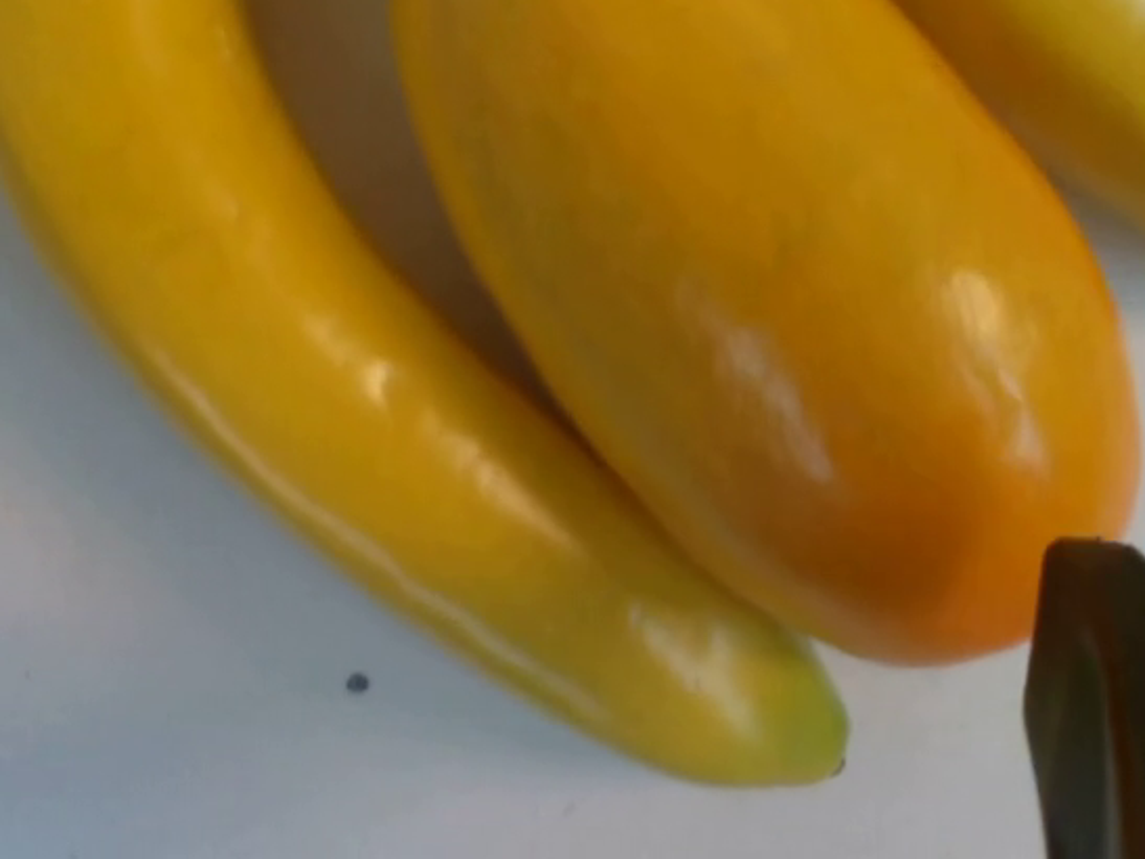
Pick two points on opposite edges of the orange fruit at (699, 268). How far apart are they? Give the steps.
Physical size ≈ 5.7 cm
Endpoints: (555, 395), (940, 59)
Size in the image = √((940 − 555)² + (395 − 59)²) = 511 px
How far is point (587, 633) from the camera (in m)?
0.163
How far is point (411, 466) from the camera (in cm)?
15.5
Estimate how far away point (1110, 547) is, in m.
0.112
